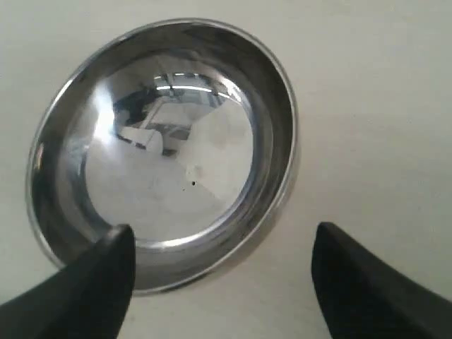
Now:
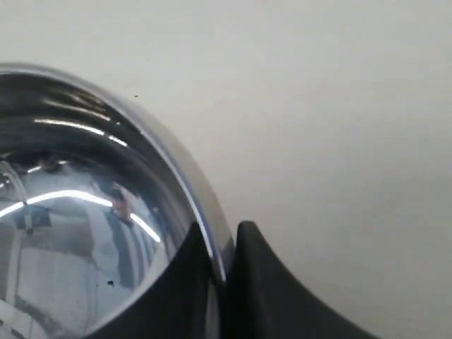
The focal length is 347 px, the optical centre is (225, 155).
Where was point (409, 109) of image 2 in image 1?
[394, 114]
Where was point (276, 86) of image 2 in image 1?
[297, 83]
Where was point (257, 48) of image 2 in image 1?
[285, 50]
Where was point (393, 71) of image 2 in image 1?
[387, 84]
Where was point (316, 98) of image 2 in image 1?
[327, 97]
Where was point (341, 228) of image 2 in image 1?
[333, 193]
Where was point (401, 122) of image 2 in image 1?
[387, 123]
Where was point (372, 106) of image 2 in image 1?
[368, 109]
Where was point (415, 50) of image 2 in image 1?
[406, 70]
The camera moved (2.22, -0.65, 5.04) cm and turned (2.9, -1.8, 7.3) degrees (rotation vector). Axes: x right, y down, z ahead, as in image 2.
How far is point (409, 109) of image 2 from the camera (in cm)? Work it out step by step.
Same point in image 1: (394, 114)
Lens distortion: small
With the camera's turn undone = (394, 114) rotated by (-2.9, 1.8, -7.3) degrees = (401, 109)
Shift in x = 401 - 409 = -8 px, too small to triangulate
Depth by eye ≈ 14.5 cm
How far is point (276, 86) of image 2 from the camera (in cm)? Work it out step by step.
Same point in image 1: (297, 83)
Lens distortion: small
With the camera's turn undone = (297, 83) rotated by (-2.9, 1.8, -7.3) degrees = (299, 91)
Shift in x = 299 - 276 = 23 px
Pixels from centre = 299 - 225 = 74 px
Depth = (focal length × move right - pixels from centre × move ahead) / shift = (347 × 2.22 - 74 × 5.04) / 23 = (770.34 - 372.96) / 23 = 397.38 / 23 = 17.3 cm
